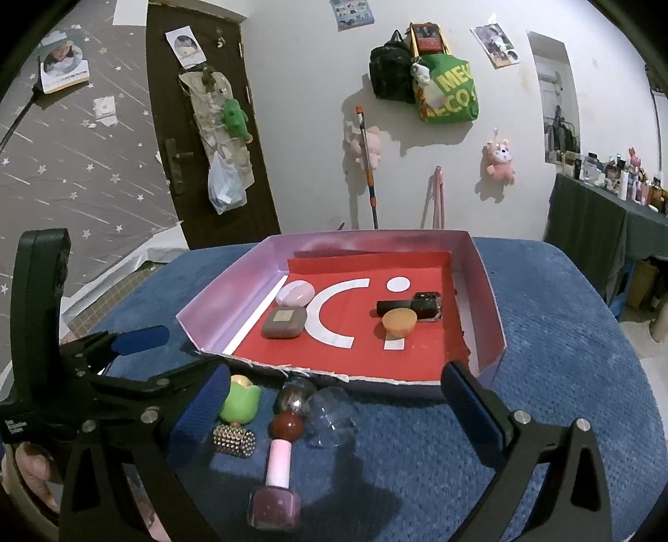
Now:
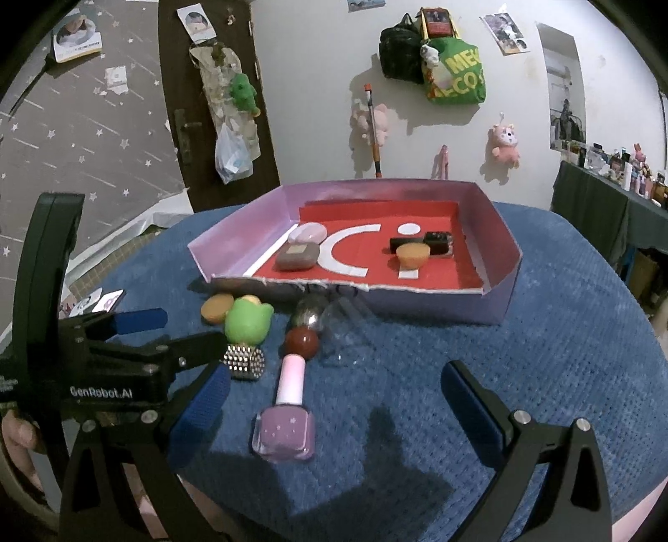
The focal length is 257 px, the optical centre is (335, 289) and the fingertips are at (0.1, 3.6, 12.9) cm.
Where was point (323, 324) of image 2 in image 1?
[307, 409]
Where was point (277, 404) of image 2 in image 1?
[267, 486]
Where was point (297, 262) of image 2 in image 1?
[284, 331]
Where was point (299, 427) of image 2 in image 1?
[286, 509]
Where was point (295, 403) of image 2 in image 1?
[282, 486]
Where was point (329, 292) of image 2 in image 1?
[311, 379]
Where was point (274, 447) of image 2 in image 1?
[265, 524]
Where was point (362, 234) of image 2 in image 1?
[350, 291]
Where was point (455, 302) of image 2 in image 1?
[435, 390]
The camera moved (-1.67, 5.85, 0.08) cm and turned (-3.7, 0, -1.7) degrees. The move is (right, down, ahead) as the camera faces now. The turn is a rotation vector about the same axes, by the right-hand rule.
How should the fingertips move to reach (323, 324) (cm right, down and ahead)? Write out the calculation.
In image 1: (307, 409)
Lens distortion: too large to triangulate
Estimated depth: about 19.5 cm
Right of the camera = (x - centre x) * depth / focal length = (323 - 335) * 19.5 / 257 = -0.9 cm
Down from the camera = (y - centre y) * depth / focal length = (324 - 289) * 19.5 / 257 = 2.7 cm
From the fingertips = (right, down, depth) - fingertips = (-0.9, 2.7, 19.5) - (0.1, 3.6, 12.9) = (-1.0, -0.9, 6.6) cm
Would closing now pinch that exact spot? no
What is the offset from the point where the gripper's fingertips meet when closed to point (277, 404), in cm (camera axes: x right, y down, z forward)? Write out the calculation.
In image 1: (267, 486)
Lens distortion: too large to triangulate
Estimated depth: about 14.5 cm
Right of the camera: about -3.5 cm
Down from the camera: about 7.1 cm
From the fingertips = (right, down, depth) - fingertips = (-3.5, 7.1, 14.5) - (0.1, 3.6, 12.9) = (-3.6, 3.5, 1.6) cm
Would closing now pinch that exact spot? no
